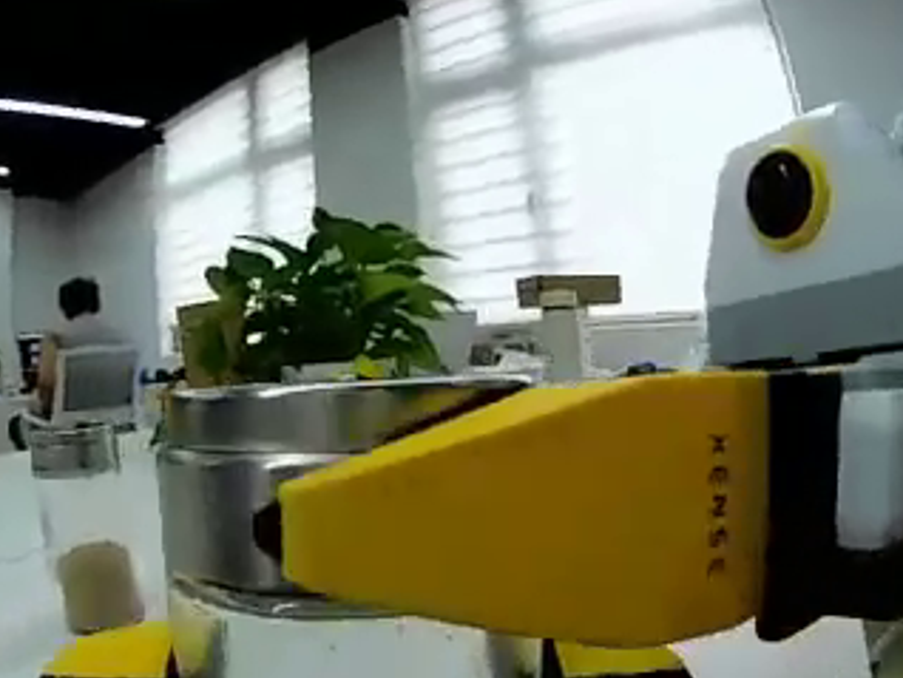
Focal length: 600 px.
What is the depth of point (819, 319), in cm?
10.7
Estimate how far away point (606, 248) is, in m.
2.162
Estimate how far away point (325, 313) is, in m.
0.841
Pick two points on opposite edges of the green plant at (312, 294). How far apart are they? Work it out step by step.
Physical size ~ 35.0 cm
Opposite edges: (219, 301), (432, 286)
Apparent size = sqrt((432 - 219)**2 + (301 - 286)**2) = 214 px
